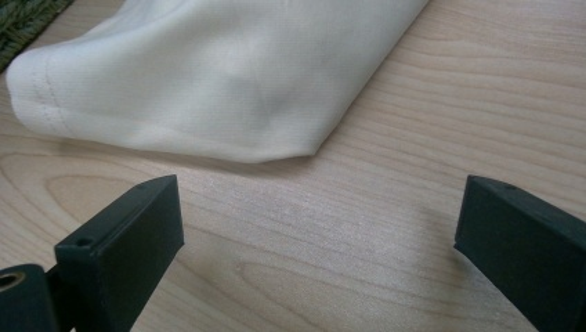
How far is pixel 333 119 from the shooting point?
0.12 meters

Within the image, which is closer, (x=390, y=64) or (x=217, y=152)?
(x=217, y=152)

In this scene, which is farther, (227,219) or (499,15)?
(499,15)

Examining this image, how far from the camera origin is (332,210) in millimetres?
114

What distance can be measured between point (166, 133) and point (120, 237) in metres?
0.07

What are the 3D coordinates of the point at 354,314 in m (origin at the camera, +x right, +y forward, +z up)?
(0.021, 0.100, -0.050)

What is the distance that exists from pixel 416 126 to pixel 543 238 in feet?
0.23

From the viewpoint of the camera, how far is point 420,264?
0.345 feet

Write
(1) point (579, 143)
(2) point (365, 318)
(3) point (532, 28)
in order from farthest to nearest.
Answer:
(3) point (532, 28) → (1) point (579, 143) → (2) point (365, 318)

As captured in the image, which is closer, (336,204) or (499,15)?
(336,204)

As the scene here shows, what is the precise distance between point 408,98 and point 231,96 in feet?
0.25

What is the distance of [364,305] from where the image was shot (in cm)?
10.1

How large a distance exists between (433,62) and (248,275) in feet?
0.41

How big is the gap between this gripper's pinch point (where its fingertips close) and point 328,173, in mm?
10

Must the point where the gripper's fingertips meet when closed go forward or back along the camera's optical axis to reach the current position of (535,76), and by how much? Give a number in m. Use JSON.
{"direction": "forward", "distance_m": 0.021}

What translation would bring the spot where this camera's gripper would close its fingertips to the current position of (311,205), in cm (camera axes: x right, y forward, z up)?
(-0.1, 0.3, -0.9)

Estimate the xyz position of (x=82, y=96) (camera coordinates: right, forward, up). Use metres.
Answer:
(-0.078, 0.111, 0.026)

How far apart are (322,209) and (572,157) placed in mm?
101

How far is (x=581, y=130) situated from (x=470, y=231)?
8.5 centimetres

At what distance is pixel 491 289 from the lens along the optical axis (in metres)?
0.10

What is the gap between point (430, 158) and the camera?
0.394ft

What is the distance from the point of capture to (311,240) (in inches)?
4.35

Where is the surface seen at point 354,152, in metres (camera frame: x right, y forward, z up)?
(0.025, 0.123, 0.005)

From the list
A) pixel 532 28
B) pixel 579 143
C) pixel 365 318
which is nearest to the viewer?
pixel 365 318

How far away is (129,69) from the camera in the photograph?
0.11m

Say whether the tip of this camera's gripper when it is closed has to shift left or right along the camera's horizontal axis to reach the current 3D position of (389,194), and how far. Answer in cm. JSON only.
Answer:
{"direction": "right", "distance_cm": 2.8}

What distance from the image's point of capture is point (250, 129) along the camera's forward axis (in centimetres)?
11.4
